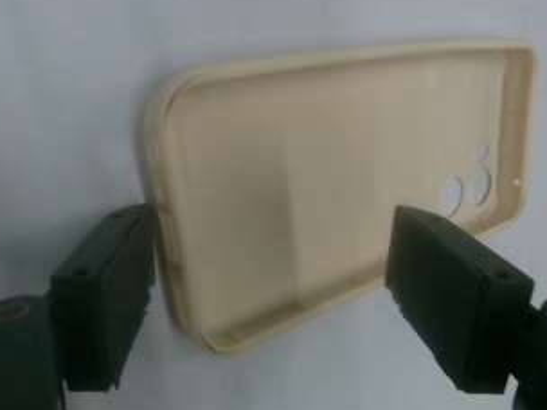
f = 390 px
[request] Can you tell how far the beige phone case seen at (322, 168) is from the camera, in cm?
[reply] about 13.1 centimeters
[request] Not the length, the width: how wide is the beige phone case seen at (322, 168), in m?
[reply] about 0.086 meters
